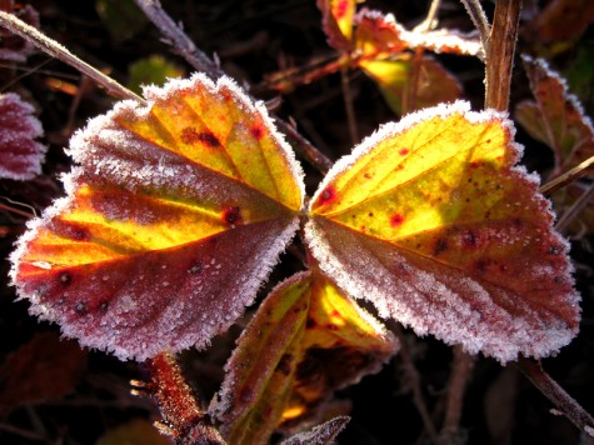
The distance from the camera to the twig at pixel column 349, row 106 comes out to 16.6 cm.
